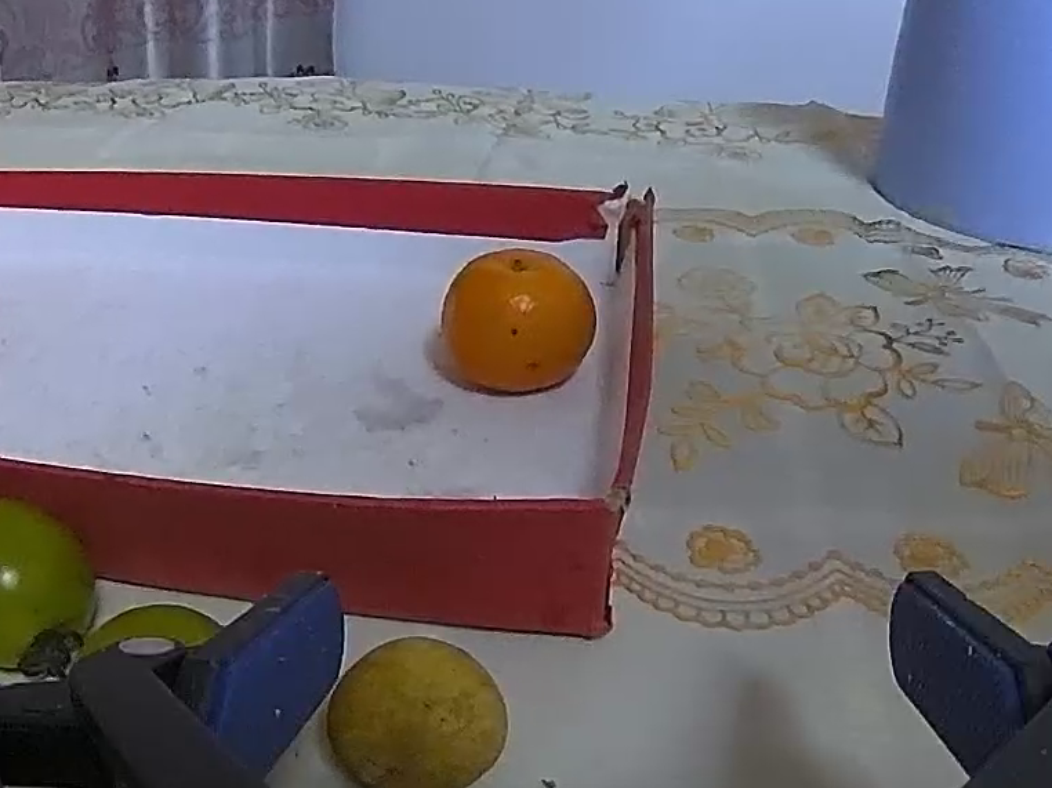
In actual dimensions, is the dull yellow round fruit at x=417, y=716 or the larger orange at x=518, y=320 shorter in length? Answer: the dull yellow round fruit
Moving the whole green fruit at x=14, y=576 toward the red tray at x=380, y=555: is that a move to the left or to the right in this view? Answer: right
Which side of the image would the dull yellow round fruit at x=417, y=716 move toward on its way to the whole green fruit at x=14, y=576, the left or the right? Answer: left
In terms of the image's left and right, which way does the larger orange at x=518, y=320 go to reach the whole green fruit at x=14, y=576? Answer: left
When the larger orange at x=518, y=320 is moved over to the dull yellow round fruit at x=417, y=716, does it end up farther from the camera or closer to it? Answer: closer
